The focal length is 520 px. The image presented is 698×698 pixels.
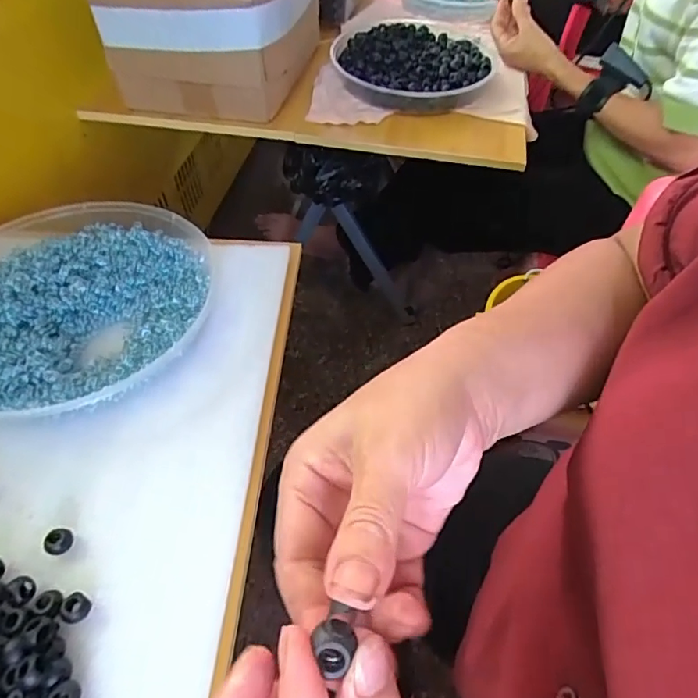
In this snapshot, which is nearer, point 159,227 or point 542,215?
point 159,227

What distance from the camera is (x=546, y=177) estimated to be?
95.3cm

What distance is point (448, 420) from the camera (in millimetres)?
216

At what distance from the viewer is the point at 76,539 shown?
0.362 meters

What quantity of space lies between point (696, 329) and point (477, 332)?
0.104 metres

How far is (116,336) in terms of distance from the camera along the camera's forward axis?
1.524 feet

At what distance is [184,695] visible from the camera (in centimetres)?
32.1

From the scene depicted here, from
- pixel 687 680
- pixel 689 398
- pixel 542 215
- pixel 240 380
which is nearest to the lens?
pixel 687 680

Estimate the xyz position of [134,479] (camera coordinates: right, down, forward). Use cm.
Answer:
(-15.1, 9.2, 38.8)

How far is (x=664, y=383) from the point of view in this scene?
0.809 feet

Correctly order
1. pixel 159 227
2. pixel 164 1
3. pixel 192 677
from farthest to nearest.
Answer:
pixel 164 1, pixel 159 227, pixel 192 677

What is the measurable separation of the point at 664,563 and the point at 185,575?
0.290 meters

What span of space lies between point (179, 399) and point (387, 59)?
0.629 metres

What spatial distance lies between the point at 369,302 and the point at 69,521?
0.915 metres

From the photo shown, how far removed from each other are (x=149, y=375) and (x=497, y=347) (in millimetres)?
288

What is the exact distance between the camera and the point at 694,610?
0.187m

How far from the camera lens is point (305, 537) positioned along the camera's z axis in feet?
0.689

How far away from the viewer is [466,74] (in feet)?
2.490

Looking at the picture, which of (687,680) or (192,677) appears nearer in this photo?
(687,680)

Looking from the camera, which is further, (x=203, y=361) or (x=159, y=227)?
(x=159, y=227)

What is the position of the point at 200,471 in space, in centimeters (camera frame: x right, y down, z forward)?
(-10.9, 8.9, 39.9)

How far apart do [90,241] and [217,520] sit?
307 millimetres

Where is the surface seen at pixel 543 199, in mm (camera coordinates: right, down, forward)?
(384, -296, 989)
